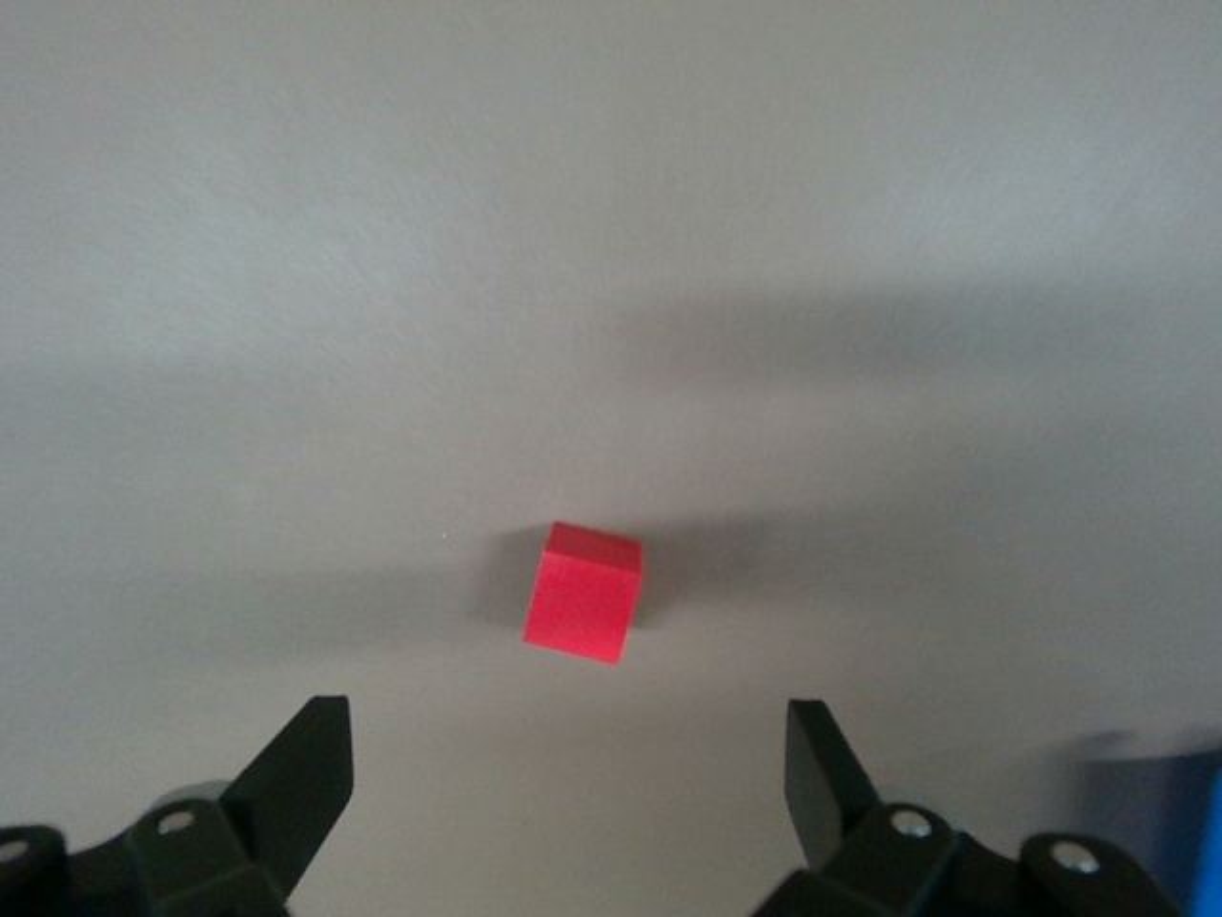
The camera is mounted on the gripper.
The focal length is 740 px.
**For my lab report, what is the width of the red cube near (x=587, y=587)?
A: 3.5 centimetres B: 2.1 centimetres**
A

